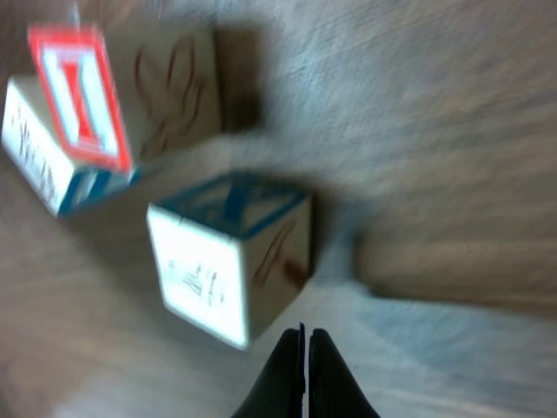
Q1. Give me the range from the camera to pixel (26,65).
1. 16 centimetres
2. 30 centimetres
3. 110 centimetres
4. 57 centimetres
A1. 1

Q2. How far off is pixel (76,144) from whoever took this picture?
1. 16 centimetres
2. 10 centimetres
A2. 2

Q3. Checking: how far is pixel (203,360) from my camera right now?
1. 9 centimetres
2. 17 centimetres
A3. 2

Q4. Which sits in front relative to the camera, pixel (56,368) or pixel (273,128)?
1. pixel (56,368)
2. pixel (273,128)
A4. 2

Q5. Quick check: how far is pixel (56,368) from pixel (19,308)?
1. 24 centimetres
2. 3 centimetres
3. 12 centimetres
4. 6 centimetres
A5. 4

